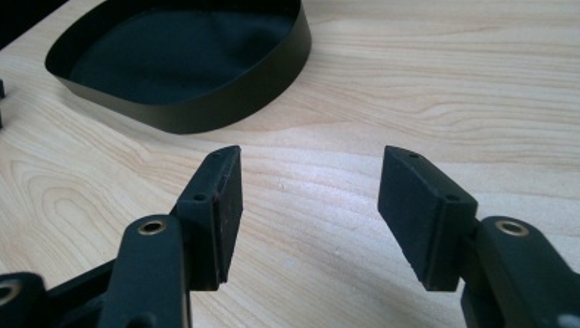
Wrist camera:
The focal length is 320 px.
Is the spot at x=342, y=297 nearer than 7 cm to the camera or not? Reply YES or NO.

NO

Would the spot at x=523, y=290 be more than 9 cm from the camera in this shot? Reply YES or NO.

NO

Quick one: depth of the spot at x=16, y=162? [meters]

The camera is 0.271 m from the spot at x=16, y=162.

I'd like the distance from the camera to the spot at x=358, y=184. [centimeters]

16.0 cm, roughly.

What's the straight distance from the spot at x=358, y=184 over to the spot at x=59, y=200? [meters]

0.207 m or so.

